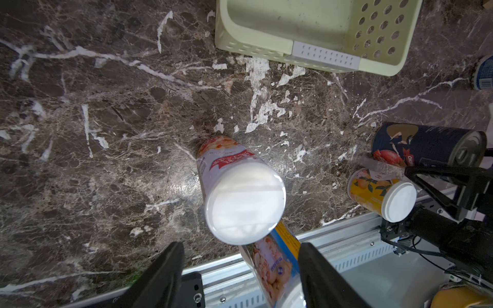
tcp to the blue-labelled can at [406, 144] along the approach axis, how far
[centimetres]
The forward offset of the blue-labelled can at [406, 144] from the gripper's fingertips along the approach axis is 19 cm.
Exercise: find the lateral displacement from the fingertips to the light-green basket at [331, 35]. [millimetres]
Taken left-right from the claw, the light-green basket at [331, 35] is located 130 mm to the right.
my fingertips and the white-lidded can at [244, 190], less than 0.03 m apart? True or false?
False
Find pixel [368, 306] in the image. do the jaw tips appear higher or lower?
The jaw tips are higher in the image.
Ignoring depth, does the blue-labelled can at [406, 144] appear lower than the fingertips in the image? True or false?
False.
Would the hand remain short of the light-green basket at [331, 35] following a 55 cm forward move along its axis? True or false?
False
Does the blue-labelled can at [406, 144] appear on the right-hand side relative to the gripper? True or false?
True
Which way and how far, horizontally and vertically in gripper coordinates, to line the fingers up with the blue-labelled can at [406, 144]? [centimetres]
The alignment correction needed for the blue-labelled can at [406, 144] in the gripper frame is 27 cm to the right and 3 cm down.
